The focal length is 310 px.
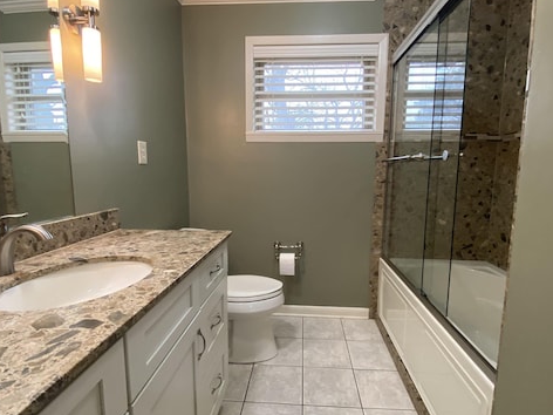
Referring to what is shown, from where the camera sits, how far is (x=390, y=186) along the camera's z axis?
2.33m

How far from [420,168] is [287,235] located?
1.06 metres

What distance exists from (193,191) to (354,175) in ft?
4.11

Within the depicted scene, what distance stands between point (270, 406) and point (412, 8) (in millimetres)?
2672

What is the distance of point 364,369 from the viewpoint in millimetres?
1849

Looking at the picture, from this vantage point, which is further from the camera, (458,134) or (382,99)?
(382,99)

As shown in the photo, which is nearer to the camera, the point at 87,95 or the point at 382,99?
the point at 87,95

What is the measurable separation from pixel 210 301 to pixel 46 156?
0.82 metres

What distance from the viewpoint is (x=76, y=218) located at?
1.30 m

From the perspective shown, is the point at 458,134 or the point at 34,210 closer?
the point at 34,210

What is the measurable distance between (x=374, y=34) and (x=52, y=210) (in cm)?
224

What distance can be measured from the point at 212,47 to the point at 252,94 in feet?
1.47

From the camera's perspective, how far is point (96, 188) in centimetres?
144

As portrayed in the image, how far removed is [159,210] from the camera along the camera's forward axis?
204 centimetres

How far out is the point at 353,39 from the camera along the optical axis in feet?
7.38

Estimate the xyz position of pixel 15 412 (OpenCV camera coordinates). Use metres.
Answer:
(-0.32, 0.25, 0.39)

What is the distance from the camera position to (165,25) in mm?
2073

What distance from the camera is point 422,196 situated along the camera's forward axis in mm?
2026

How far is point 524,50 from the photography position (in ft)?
6.44

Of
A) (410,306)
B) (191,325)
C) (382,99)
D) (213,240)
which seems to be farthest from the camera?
(382,99)

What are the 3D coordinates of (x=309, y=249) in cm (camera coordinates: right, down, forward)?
(27, 33, 245)

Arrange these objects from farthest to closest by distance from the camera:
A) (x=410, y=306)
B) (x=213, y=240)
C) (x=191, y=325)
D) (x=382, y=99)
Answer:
(x=382, y=99)
(x=410, y=306)
(x=213, y=240)
(x=191, y=325)

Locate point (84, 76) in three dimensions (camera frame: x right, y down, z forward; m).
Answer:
(-0.78, -0.53, 1.31)
